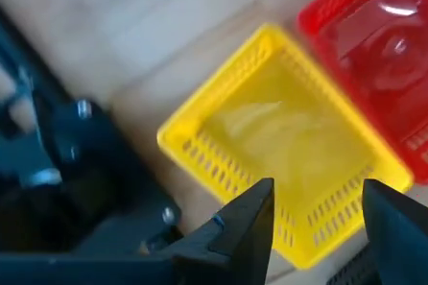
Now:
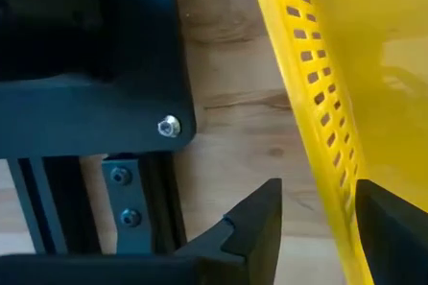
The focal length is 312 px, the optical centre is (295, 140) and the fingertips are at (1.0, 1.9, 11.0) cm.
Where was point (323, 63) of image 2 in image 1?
[223, 162]
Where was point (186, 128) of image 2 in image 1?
[176, 212]
